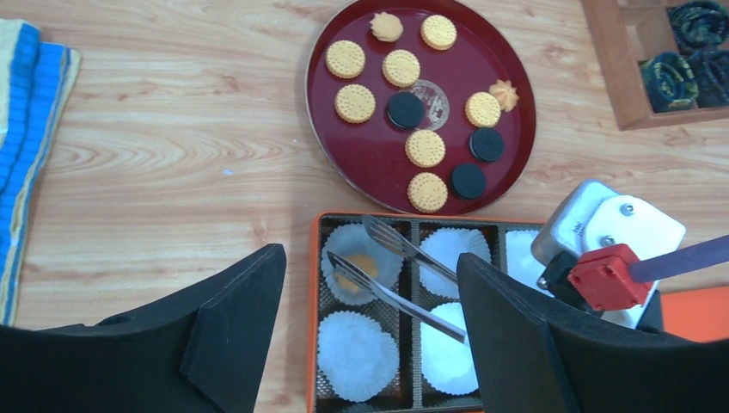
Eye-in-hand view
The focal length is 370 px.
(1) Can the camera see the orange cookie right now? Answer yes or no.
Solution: yes
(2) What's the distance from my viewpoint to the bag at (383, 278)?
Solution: No bag in view, so I can't say.
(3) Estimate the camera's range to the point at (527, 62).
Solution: ~530 mm
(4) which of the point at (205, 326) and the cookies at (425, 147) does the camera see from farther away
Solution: the cookies at (425, 147)
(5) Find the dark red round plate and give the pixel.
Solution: (344, 163)
